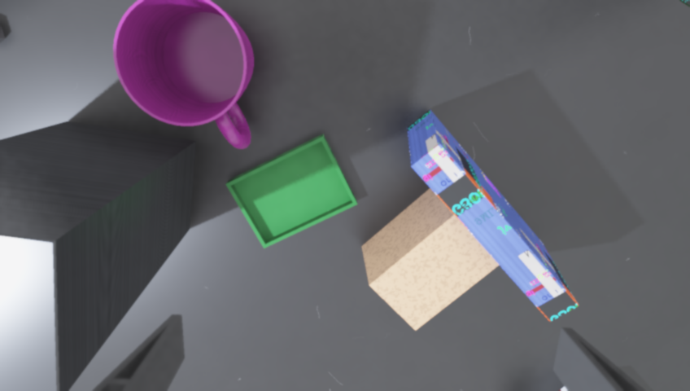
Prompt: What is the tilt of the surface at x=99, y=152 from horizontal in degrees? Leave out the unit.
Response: 90

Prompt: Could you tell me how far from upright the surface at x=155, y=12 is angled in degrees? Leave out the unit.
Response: 5

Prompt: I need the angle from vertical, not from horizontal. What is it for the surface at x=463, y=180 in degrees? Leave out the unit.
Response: 80

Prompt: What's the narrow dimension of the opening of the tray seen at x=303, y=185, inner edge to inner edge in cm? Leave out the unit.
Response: 6.0

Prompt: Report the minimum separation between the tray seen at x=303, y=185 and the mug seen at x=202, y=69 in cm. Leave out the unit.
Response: 3.1

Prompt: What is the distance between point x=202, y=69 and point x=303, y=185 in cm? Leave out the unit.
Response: 12.4

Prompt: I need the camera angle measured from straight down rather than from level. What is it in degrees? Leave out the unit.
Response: 18

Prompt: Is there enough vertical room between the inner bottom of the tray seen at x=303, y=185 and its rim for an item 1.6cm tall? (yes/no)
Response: no

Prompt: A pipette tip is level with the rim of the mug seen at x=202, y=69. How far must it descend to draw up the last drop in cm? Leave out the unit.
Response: 7.0

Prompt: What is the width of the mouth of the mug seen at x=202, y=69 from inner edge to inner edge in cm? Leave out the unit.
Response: 8.0

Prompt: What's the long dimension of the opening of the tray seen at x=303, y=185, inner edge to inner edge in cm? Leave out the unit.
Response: 8.6

